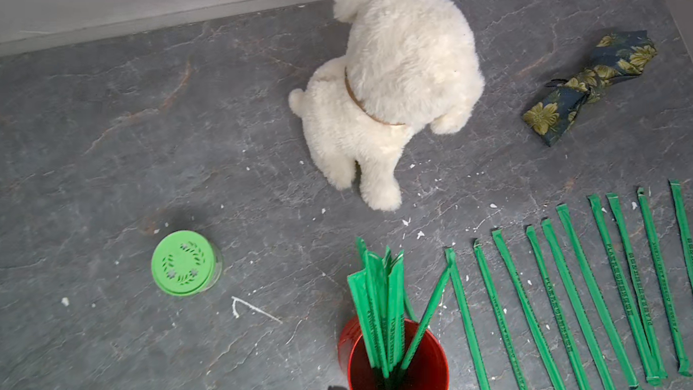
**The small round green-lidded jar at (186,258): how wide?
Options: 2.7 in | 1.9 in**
2.7 in

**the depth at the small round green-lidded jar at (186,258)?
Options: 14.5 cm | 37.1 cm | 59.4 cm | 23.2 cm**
37.1 cm

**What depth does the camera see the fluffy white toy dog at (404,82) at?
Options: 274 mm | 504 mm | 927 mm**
274 mm

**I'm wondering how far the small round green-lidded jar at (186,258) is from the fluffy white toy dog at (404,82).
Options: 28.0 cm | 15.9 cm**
28.0 cm

